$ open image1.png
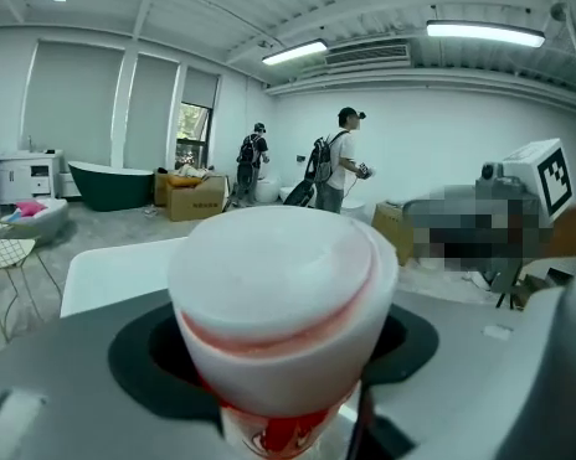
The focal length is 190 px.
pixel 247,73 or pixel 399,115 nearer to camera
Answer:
pixel 399,115
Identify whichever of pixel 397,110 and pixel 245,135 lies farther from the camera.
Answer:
pixel 245,135
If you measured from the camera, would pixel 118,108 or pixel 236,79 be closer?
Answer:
pixel 118,108
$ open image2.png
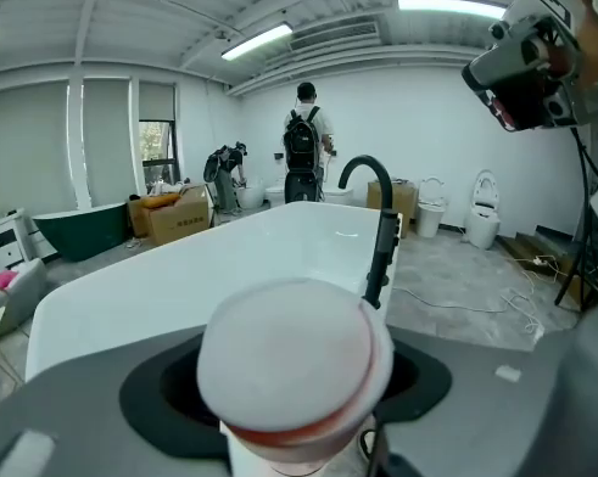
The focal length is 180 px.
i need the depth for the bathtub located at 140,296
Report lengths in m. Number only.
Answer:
0.47
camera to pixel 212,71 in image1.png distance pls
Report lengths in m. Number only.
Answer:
2.57
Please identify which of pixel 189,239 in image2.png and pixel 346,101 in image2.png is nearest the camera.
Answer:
pixel 189,239 in image2.png
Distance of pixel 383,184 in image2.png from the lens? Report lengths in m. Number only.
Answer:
0.37
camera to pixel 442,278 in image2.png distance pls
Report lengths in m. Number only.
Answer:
1.39
